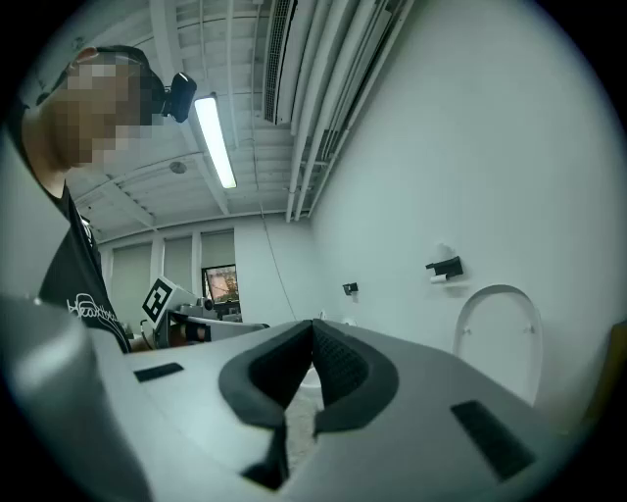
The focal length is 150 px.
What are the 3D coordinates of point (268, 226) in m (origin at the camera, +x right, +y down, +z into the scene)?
(-0.903, -0.440, 2.880)

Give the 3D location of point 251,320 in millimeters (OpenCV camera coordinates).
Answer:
(-1059, 1204, 2255)

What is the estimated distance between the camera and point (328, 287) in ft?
8.34

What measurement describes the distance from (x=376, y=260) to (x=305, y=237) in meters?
1.88

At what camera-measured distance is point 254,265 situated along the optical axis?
2568mm

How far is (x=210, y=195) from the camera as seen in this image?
2.13m

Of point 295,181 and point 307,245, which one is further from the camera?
point 307,245

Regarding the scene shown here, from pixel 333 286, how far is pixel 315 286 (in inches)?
18.23

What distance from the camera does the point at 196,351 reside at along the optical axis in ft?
0.17

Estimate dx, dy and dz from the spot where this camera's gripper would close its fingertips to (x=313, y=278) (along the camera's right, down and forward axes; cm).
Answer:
(0.6, 50.6, 261.3)

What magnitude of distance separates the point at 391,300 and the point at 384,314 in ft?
0.60

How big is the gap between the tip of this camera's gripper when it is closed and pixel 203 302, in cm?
18.3

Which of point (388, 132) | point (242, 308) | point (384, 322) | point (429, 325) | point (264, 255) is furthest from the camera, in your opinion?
point (264, 255)

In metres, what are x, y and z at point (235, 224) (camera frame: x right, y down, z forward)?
(-1.564, -0.497, 2.735)

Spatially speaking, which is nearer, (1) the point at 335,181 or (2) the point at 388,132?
(2) the point at 388,132

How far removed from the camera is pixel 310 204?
112.59 inches

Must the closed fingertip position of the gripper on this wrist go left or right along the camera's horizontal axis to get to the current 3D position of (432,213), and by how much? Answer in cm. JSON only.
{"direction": "right", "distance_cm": 69.5}

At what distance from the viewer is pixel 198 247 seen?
246.4 cm

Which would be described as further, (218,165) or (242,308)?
(242,308)

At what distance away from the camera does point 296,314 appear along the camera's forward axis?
8.055 feet

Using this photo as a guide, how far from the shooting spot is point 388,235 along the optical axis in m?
1.10

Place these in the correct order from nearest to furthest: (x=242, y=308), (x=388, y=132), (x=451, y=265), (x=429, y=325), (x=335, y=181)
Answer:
(x=451, y=265) < (x=429, y=325) < (x=388, y=132) < (x=335, y=181) < (x=242, y=308)

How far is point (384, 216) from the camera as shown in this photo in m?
1.11

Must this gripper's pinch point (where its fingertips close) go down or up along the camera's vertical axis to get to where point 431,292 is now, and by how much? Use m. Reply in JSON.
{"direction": "down", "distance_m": 0.220}

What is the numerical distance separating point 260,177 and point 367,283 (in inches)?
84.23

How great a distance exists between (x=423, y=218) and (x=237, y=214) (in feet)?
9.13

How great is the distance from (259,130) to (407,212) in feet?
5.82
